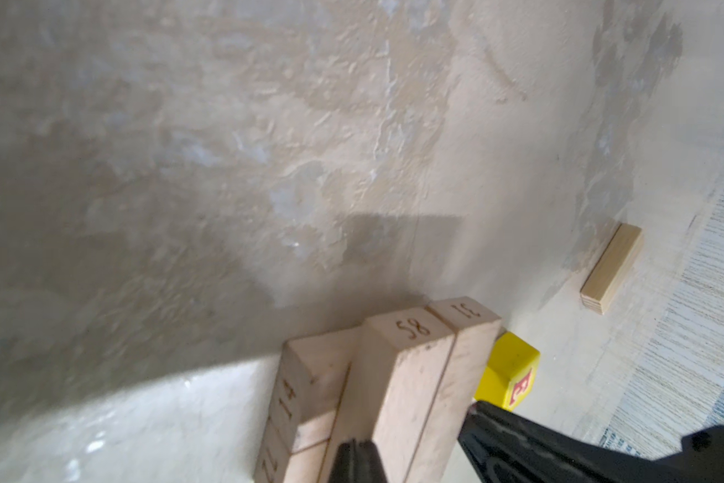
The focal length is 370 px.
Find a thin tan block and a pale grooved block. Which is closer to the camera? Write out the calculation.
Thin tan block: at (609, 273), depth ≈ 26.5 cm
Pale grooved block: at (406, 342), depth ≈ 9.7 cm
Depths: 9.7 < 26.5
Closer: pale grooved block
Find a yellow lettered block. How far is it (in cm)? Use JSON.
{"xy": [506, 383], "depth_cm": 18.2}
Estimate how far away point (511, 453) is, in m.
0.123
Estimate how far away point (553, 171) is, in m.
0.176
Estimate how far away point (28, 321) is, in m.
0.067
